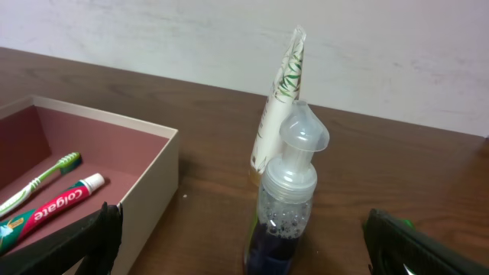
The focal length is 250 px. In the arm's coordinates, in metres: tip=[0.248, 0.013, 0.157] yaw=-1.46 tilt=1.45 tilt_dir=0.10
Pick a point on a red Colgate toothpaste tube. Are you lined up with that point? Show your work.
Red Colgate toothpaste tube: at (23, 224)
Where the gripper would land, going straight down: below the image
Gap right in the image ~ -0.197 m
Gap up in the image ~ 0.092 m
Image right, in the arm's axes = (cos(yaw), sin(yaw)) = (cos(-1.46), sin(-1.46)) = (0.111, -0.994)
Image up, in the arm's axes = (-sin(yaw), cos(yaw)) = (0.994, 0.111)
Move = gap right * image right + gap up * image up = -0.197 * (0.111, -0.994) + 0.092 * (0.994, 0.111) = (0.070, 0.206) m
Target = tip + move = (0.248, 0.013) + (0.070, 0.206) = (0.318, 0.219) m
Length of the move = sqrt(0.070**2 + 0.206**2) = 0.218 m
Lined up (within 0.02 m)? 0.218 >= 0.02, so no
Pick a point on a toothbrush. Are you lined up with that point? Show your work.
Toothbrush: at (70, 161)
Where the gripper would land, going straight down: below the image
Gap right in the image ~ -0.202 m
Gap up in the image ~ 0.180 m
Image right, in the arm's axes = (cos(yaw), sin(yaw)) = (cos(-1.46), sin(-1.46)) = (0.111, -0.994)
Image up, in the arm's axes = (-sin(yaw), cos(yaw)) = (0.994, 0.111)
Move = gap right * image right + gap up * image up = -0.202 * (0.111, -0.994) + 0.180 * (0.994, 0.111) = (0.156, 0.221) m
Target = tip + move = (0.248, 0.013) + (0.156, 0.221) = (0.404, 0.234) m
Length of the move = sqrt(0.156**2 + 0.221**2) = 0.271 m
Lined up (within 0.02 m)? 0.271 >= 0.02, so no
